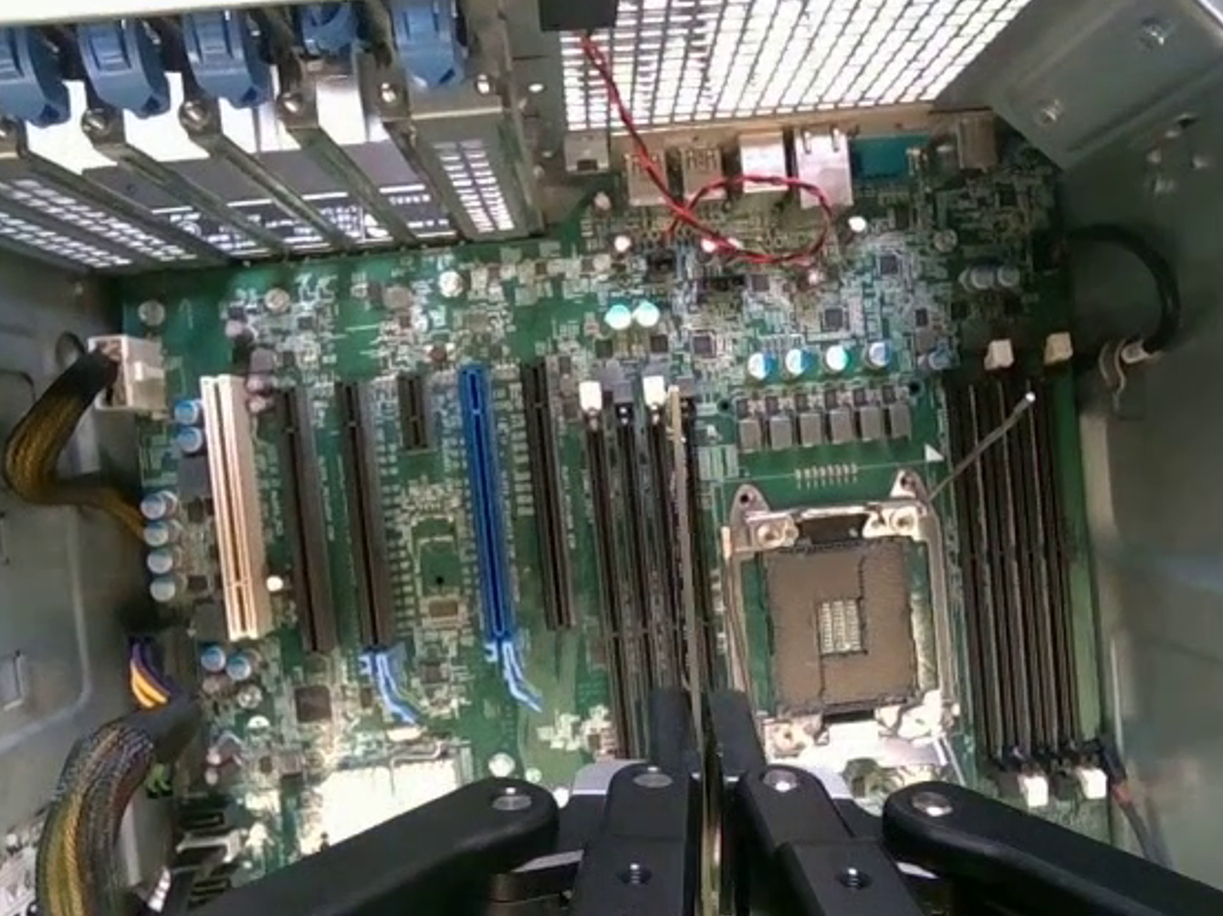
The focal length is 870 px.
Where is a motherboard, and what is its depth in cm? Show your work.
Pixel: (485, 494)
Edges: (148, 553), (1079, 480)
Span in the image = √((1079 − 148)² + (553 − 480)²) = 934 px
Real span ≈ 32.1 cm
Depth = focal length × real span / span in the image = 870 × 32.1 / 934 = 29.9 cm
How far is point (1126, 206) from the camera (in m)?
0.27
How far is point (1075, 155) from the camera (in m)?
0.25
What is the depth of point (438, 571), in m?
0.30
